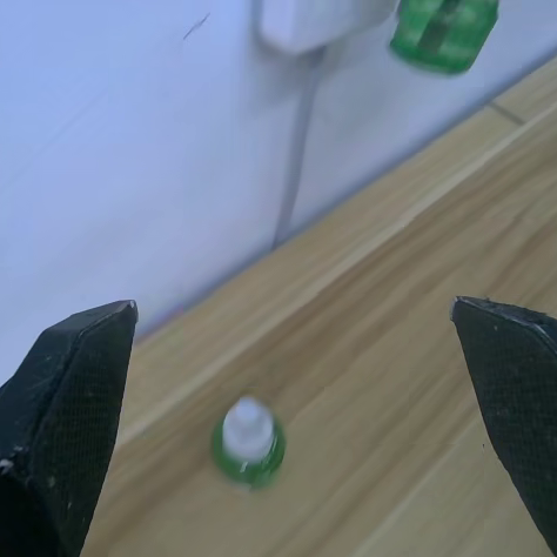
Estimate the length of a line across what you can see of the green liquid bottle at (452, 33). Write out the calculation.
Real size: about 4.2 cm
Edge pixels: (395, 33), (489, 33)
Size in pixels = 489 - 395 = 94 px
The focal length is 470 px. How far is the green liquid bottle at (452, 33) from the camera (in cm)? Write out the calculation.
Depth = focal length * real size / size in pixels = 470 * 4.2 / 94 = 21.0 cm
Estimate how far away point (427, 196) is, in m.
0.419
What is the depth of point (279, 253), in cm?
38.5
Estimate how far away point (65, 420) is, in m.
0.066
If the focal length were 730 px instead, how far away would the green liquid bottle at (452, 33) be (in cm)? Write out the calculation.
Depth = focal length * real size / size in pixels = 730 * 4.2 / 94 = 32.6 cm
